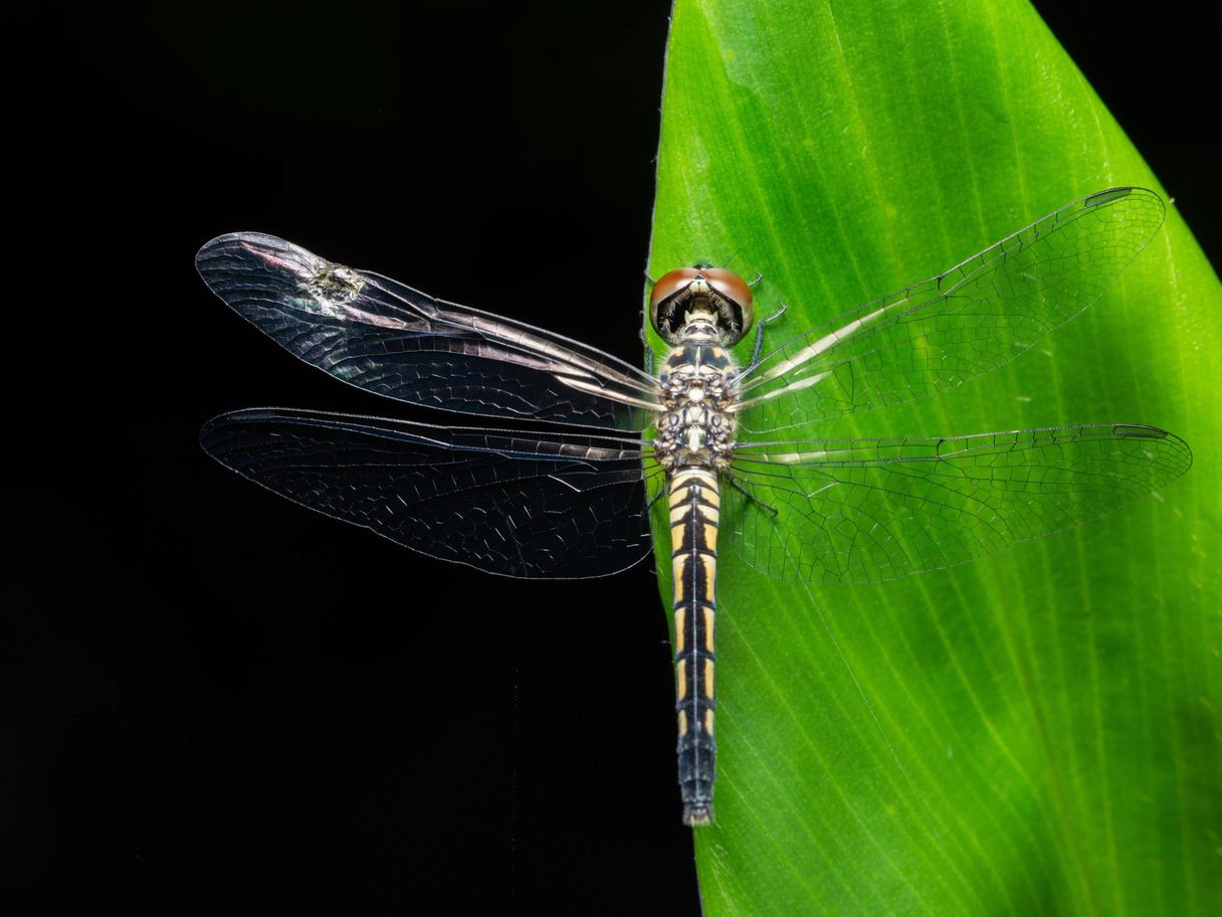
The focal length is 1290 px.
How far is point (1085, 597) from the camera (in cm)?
6.5
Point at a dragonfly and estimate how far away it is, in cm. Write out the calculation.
Location: (691, 431)
Edges: (204, 431), (1179, 438)
Size in pixels = √((1179 − 204)² + (438 − 431)²) = 975 px
Physical size ≈ 5.7 cm
Distance from the camera = focal length × physical size ÷ size in pixels = 1290 × 5.7 ÷ 975 = 7.5 cm
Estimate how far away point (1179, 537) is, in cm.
6.4
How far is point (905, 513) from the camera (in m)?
0.069
